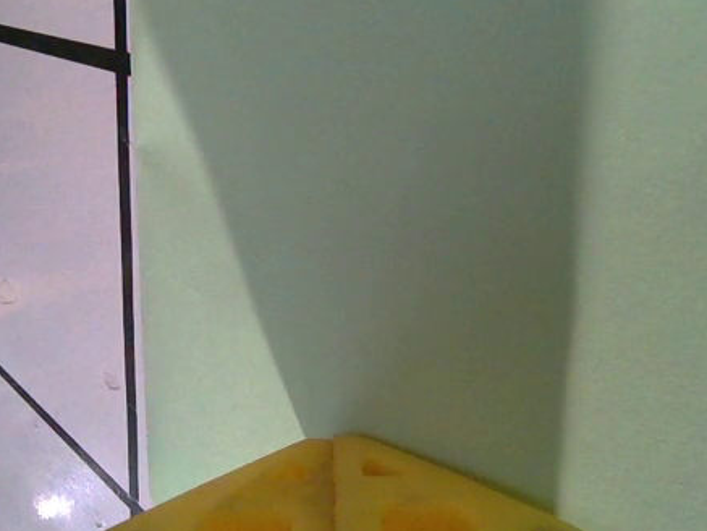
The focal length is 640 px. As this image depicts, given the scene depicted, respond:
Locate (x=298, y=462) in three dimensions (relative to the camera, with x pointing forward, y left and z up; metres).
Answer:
(0.083, 0.007, -0.025)

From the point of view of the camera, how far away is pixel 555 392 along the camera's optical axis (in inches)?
2.78

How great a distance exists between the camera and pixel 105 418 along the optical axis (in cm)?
14.7

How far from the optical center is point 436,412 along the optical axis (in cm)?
8.2

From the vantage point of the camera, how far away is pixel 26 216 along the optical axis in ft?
0.49

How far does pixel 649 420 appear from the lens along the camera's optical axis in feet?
0.21

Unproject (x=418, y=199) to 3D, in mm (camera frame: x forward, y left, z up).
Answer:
(76, -8, 8)

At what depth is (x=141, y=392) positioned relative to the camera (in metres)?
0.13

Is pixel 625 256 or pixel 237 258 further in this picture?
pixel 237 258

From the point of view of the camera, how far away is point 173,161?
10.6 cm

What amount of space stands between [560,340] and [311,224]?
0.04 metres

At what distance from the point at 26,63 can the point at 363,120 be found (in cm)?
9.3

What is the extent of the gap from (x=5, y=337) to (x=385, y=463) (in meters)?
0.14

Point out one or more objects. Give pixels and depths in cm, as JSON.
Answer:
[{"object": "paper", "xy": [450, 84], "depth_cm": 6.9}]

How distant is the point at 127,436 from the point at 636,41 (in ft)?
0.42

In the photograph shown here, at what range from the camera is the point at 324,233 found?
0.285 ft

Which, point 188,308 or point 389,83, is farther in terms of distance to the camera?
point 188,308

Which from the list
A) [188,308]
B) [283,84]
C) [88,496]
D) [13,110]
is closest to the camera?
[283,84]
